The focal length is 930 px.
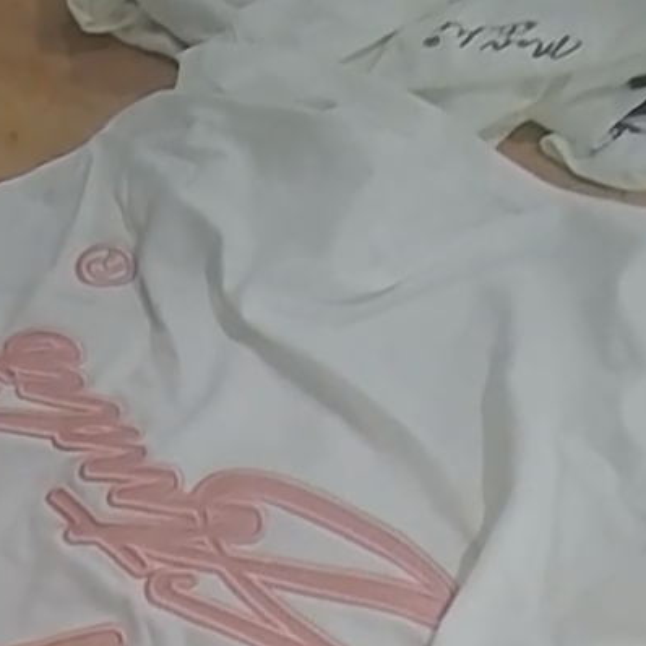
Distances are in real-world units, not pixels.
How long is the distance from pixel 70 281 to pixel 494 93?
11.22 inches

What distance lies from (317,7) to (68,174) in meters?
0.20

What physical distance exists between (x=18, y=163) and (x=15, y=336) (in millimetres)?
183

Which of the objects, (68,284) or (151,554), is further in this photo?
(68,284)

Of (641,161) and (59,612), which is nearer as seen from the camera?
(59,612)

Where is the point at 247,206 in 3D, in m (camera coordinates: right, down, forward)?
(-0.043, -0.066, 0.520)

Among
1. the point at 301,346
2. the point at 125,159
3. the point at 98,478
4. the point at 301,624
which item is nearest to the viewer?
the point at 301,624

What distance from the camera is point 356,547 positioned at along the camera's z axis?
417 millimetres

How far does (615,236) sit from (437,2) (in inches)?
8.90

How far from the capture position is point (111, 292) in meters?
0.52

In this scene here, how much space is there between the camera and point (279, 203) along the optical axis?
0.52m

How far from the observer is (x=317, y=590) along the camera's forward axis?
404 millimetres

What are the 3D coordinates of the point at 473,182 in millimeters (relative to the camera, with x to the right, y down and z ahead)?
(90, -86, 569)

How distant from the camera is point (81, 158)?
0.58 meters

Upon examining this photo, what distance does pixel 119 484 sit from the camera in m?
0.43

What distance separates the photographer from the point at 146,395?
1.554 feet

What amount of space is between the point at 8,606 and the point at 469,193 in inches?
13.53

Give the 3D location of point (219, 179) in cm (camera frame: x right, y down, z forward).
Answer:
(-5.9, -8.3, 52.7)

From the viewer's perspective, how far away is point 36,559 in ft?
1.35

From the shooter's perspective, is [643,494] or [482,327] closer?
[643,494]

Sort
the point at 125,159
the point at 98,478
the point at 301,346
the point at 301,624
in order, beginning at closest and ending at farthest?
the point at 301,624 < the point at 98,478 < the point at 301,346 < the point at 125,159

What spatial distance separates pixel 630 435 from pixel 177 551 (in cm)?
21.9

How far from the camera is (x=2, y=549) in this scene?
1.357 ft
